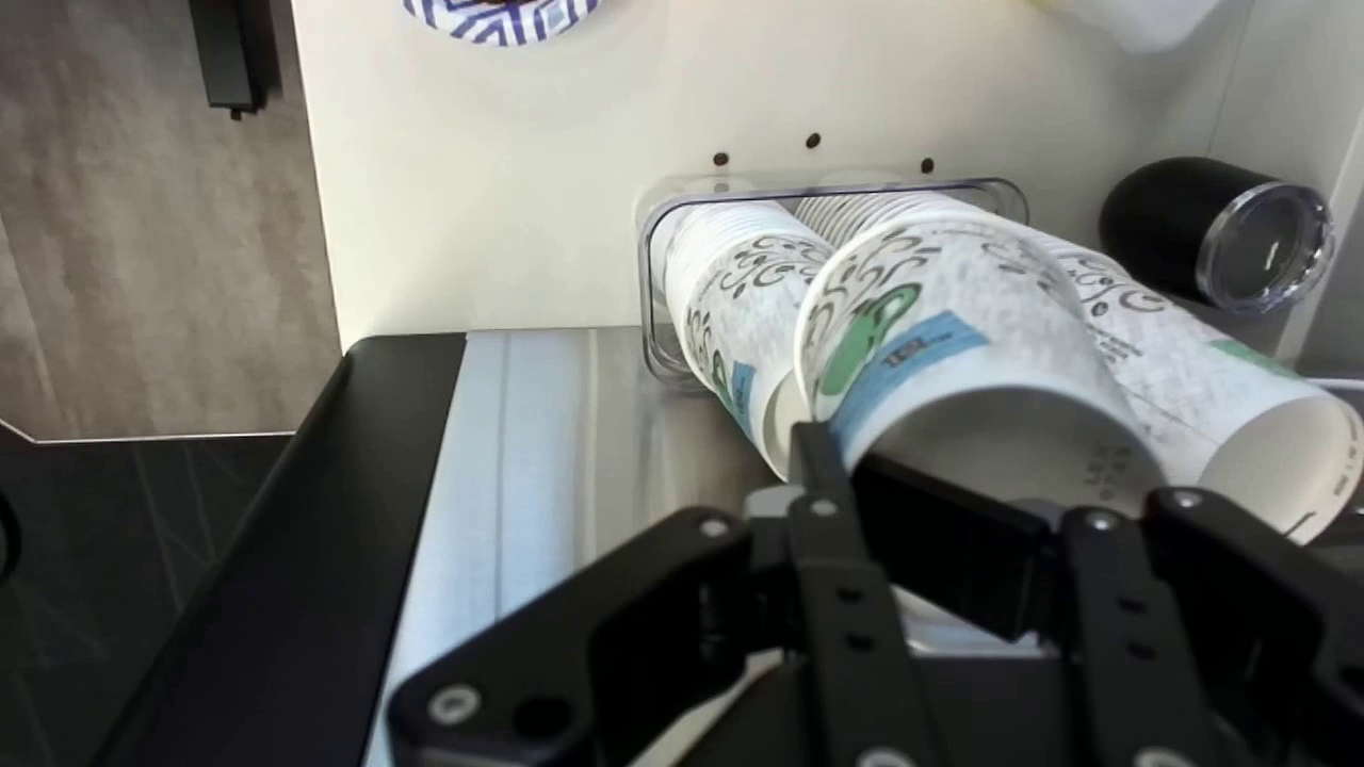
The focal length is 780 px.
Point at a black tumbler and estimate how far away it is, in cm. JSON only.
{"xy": [1215, 230], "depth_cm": 45.8}
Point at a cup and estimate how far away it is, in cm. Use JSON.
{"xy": [954, 379], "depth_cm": 15.2}
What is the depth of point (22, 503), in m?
1.459
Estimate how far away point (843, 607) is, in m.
0.094
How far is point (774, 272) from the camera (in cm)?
32.0
